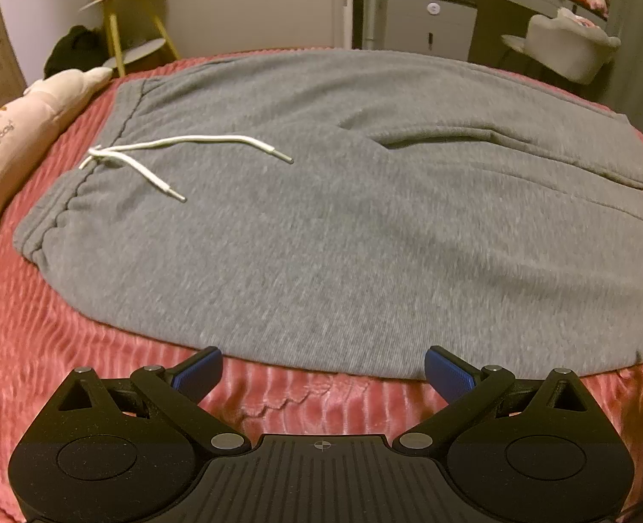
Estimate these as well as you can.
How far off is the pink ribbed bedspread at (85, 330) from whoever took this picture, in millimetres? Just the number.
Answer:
213
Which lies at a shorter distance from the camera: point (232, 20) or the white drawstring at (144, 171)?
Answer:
white drawstring at (144, 171)
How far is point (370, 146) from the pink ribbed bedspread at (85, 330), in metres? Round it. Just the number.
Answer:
0.30
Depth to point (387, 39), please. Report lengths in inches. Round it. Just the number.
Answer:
46
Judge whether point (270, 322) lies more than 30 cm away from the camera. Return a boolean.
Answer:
False
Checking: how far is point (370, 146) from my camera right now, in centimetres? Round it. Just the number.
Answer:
28
